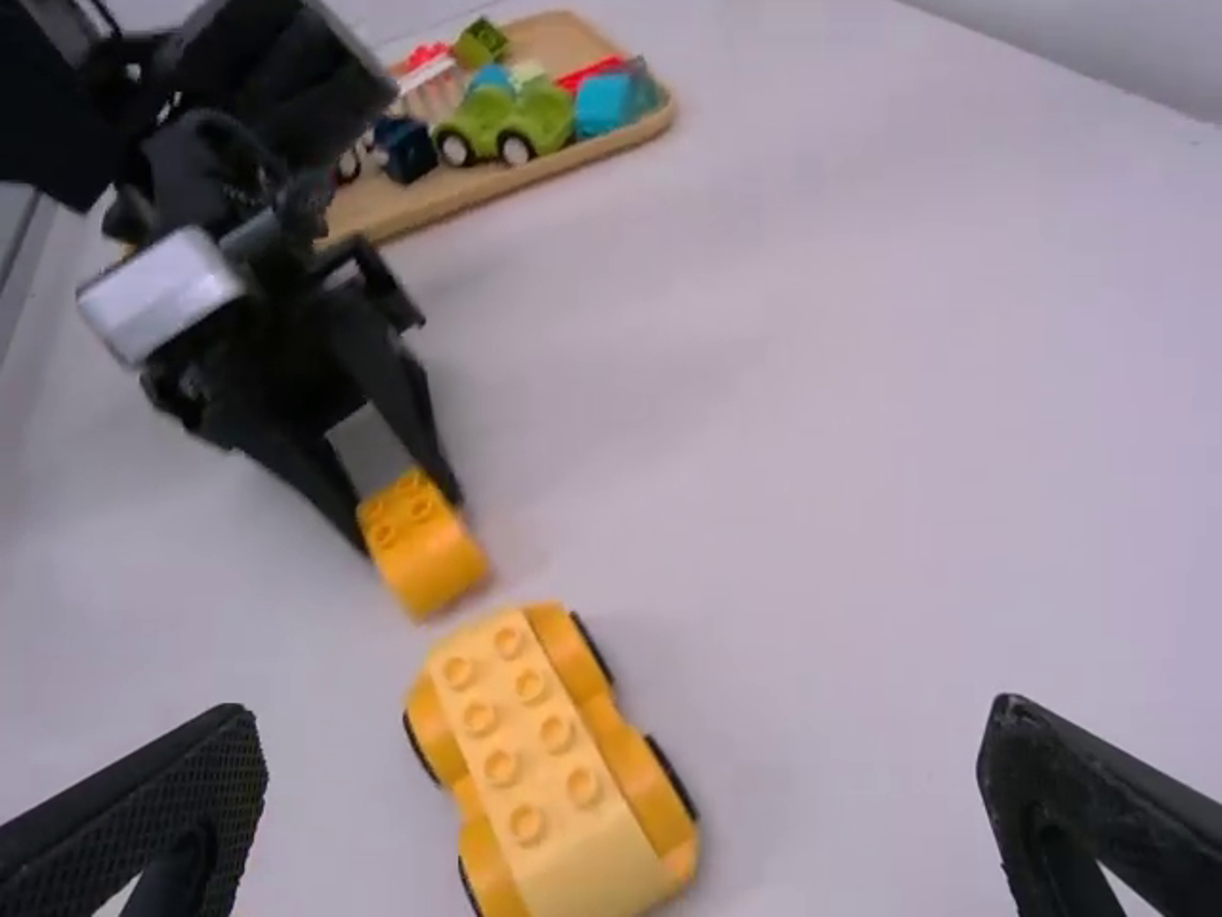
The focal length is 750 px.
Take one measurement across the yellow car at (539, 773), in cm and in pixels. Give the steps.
True size ≈ 5.4 cm
Endpoints: (458, 805), (642, 735)
Apparent size = √((642 - 458)² + (805 - 735)²) = 197 px
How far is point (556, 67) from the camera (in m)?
0.58
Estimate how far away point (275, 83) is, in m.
0.28
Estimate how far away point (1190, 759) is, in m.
0.20
